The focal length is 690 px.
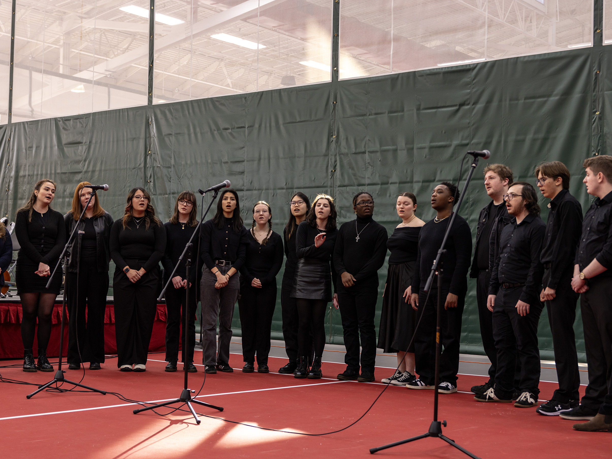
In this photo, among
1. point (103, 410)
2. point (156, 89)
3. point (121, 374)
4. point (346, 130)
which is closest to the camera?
point (103, 410)

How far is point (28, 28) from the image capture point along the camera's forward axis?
9.90 meters

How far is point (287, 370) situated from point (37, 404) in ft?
7.36

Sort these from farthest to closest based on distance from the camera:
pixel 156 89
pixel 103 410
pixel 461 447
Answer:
pixel 156 89 > pixel 103 410 > pixel 461 447

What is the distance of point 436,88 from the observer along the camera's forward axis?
267 inches

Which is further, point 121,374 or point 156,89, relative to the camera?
point 156,89

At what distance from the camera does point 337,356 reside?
7.07m

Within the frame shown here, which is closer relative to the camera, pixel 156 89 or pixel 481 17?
pixel 481 17

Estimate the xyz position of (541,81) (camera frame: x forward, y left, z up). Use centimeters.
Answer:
(620, -214, 134)

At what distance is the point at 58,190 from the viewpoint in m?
9.48

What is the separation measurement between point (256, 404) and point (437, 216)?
193cm

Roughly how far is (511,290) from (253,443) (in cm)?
205

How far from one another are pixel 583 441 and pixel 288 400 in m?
1.85

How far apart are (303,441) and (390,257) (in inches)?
92.7

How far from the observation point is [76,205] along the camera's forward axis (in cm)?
598

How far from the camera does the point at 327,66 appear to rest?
7519 millimetres

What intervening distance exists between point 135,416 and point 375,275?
2.36 meters

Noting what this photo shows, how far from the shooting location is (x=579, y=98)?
602 cm

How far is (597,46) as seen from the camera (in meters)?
5.97

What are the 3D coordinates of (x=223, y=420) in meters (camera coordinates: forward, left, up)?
(3.71, 0.44, -1.03)

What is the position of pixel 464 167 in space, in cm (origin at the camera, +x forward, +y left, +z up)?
(643, -149, 58)

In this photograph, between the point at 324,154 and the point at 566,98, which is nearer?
the point at 566,98

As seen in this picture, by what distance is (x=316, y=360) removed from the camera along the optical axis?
5634mm
